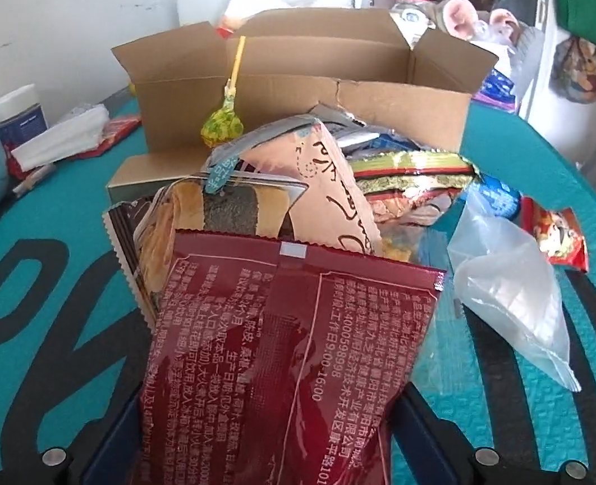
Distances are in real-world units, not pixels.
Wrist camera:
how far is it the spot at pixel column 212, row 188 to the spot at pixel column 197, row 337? That's roughly 0.056 meters.
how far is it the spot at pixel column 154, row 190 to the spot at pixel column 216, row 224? That's roughly 0.096 meters.
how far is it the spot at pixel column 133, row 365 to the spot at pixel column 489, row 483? That's roughly 0.145 meters.
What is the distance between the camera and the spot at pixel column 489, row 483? Roughly 0.054 meters from the viewpoint.
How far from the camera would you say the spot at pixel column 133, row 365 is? Depth: 0.137 meters.
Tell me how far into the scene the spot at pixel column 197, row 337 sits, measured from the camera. Close to 0.100 meters.
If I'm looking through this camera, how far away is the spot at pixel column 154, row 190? Somewhere near 0.199 meters.
